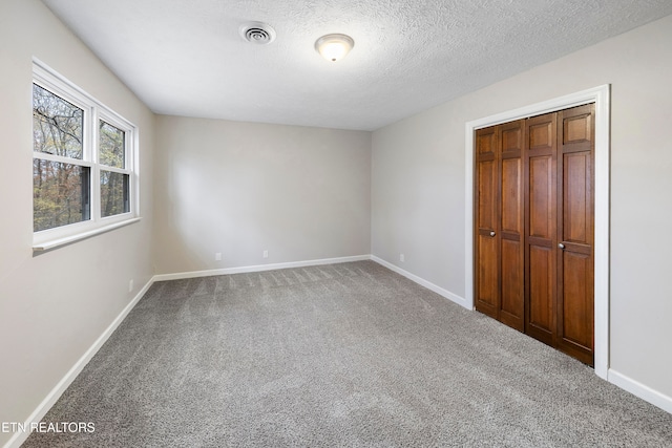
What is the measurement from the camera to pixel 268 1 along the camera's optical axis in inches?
69.4

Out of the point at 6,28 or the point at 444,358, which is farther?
the point at 444,358

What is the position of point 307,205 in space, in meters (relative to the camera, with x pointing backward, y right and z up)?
(-5.35, -0.52, 0.34)

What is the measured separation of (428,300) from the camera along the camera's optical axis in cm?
372

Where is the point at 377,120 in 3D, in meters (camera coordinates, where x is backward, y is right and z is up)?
(-4.72, 0.66, 1.65)

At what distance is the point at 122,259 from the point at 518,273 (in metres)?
4.05

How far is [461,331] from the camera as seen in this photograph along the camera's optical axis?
2934mm

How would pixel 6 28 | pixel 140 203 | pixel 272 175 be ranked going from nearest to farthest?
pixel 6 28 → pixel 140 203 → pixel 272 175

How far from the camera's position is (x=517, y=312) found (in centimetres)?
297

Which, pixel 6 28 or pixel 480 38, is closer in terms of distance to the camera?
pixel 6 28

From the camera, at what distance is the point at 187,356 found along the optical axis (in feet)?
8.05

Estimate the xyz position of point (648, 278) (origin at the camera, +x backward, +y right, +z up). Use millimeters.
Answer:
(-1974, 2068, -361)

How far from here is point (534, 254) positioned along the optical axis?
2.78 metres

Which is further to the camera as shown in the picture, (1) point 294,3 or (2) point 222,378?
(2) point 222,378

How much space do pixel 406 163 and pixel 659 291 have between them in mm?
3154

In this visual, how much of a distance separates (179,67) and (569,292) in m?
3.93

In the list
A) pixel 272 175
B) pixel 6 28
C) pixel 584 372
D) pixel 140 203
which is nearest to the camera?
pixel 6 28

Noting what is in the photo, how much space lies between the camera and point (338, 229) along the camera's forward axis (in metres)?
5.60

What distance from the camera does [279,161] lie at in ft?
16.7

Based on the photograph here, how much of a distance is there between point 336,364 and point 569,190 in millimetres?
2382

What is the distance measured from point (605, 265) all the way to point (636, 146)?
849 millimetres

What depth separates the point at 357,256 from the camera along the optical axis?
19.0ft

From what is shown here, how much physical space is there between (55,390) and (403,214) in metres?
4.21
